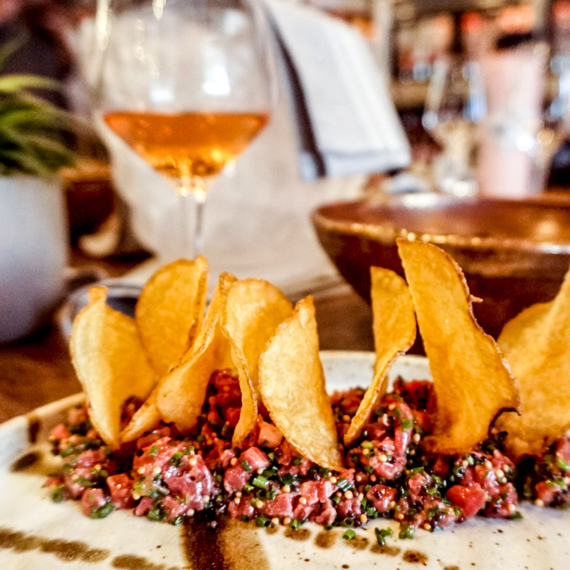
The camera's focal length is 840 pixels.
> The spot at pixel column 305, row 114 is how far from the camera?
22.5 inches.
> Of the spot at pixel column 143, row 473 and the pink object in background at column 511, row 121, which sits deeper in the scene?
The pink object in background at column 511, row 121.
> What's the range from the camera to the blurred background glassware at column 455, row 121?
31.0 inches.
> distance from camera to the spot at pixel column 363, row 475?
11.8 inches.
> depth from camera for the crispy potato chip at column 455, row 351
11.7 inches.
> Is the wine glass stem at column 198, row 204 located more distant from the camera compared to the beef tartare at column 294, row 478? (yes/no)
Yes.
